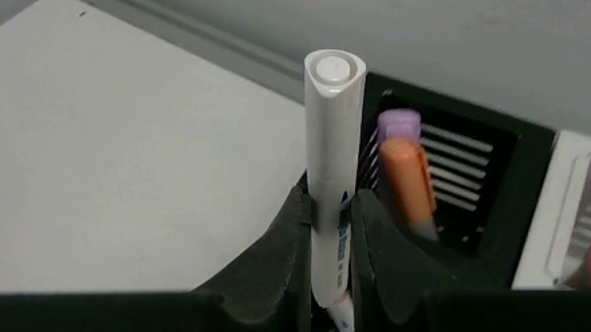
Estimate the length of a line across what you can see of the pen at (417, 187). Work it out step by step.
Actual size ≈ 1.8 cm
Opposite edges: (396, 193), (430, 184)
Apparent size = √((430 - 396)² + (193 - 184)²) = 35 px
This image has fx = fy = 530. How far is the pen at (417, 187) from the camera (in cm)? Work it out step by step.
Depth = focal length · actual size / apparent size = 530 · 1.8 / 35 = 27.3 cm
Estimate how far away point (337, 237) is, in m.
0.155
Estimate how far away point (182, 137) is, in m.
0.449
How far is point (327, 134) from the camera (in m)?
0.121
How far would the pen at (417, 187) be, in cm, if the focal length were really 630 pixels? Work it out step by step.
Depth = focal length · actual size / apparent size = 630 · 1.8 / 35 = 32.4 cm
